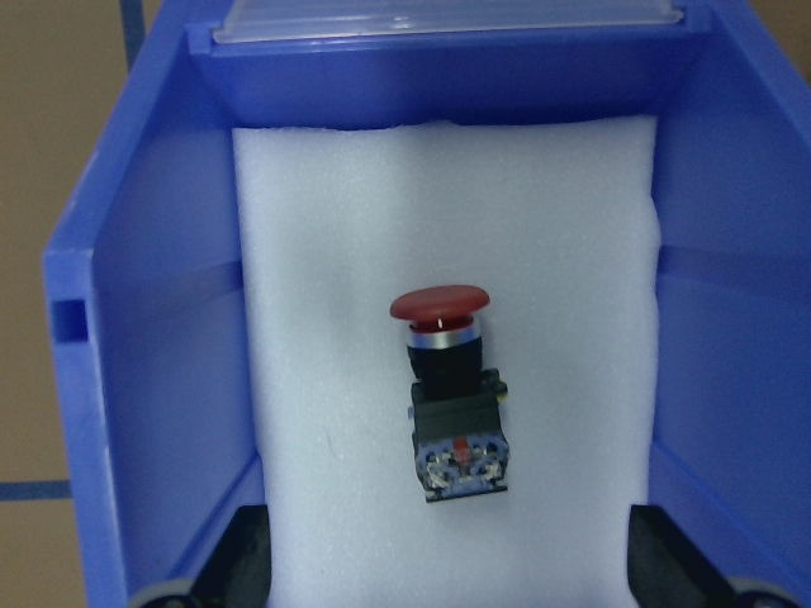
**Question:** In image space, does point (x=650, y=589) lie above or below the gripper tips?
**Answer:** below

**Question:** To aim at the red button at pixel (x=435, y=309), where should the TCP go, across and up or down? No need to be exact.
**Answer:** 0.00 m to the left, 0.05 m up

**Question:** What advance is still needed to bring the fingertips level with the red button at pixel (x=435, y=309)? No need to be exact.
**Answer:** roughly 0.06 m

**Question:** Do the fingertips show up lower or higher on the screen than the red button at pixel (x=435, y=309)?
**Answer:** lower

